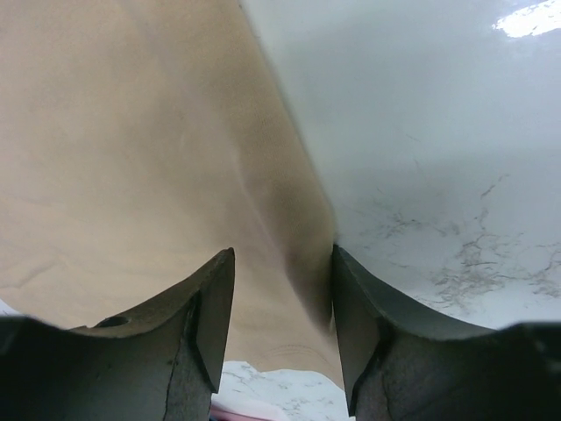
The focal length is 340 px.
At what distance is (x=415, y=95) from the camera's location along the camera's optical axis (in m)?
0.101

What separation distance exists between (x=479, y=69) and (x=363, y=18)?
34 mm

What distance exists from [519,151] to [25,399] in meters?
0.122

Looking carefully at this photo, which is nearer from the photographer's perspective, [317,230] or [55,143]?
[317,230]

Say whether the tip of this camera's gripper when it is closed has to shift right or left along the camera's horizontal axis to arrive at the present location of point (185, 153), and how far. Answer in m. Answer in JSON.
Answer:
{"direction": "left", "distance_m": 0.040}

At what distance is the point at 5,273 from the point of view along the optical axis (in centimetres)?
30.4

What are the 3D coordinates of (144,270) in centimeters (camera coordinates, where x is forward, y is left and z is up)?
(21.5, 8.9, -3.7)

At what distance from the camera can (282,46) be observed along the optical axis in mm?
106

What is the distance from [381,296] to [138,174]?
124 millimetres

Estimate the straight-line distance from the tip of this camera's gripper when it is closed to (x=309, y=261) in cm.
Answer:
1.3

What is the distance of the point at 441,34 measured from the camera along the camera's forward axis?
0.296 ft

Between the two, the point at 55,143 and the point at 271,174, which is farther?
the point at 55,143

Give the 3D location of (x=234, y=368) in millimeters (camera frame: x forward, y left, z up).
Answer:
(257, 38, -118)

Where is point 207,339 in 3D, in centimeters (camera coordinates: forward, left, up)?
(9.5, 2.2, -3.5)

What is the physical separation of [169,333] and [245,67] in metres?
0.083

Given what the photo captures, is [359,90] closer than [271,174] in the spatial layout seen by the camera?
Yes

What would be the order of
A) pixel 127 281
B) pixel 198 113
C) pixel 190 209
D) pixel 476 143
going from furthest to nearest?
pixel 127 281 → pixel 190 209 → pixel 198 113 → pixel 476 143

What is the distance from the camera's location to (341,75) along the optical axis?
0.105 metres

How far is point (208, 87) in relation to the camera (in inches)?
4.63

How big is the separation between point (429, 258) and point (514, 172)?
0.045m

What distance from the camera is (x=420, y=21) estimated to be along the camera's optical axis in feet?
0.295

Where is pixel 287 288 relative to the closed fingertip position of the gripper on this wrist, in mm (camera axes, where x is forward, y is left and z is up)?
(21, -2, -19)

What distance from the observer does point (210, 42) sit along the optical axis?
0.109 metres

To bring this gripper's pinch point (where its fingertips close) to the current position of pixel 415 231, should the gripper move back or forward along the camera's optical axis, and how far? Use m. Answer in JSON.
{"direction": "back", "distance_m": 0.019}

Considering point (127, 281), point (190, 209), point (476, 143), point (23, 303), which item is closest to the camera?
point (476, 143)

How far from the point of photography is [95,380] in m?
0.047

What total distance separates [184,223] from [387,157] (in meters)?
0.103
